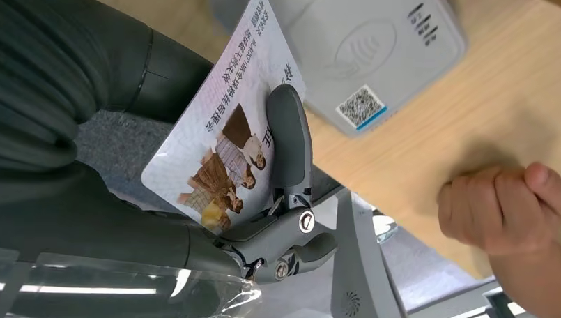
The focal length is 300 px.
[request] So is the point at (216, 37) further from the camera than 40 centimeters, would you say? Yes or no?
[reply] no
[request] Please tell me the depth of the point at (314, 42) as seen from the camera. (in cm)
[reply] about 14.8 centimeters
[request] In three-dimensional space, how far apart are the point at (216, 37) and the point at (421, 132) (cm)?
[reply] about 16.9 centimeters
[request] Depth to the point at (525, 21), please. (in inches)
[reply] about 7.3 inches
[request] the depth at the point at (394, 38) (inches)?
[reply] about 5.9 inches
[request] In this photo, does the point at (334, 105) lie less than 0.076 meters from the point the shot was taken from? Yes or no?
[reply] no
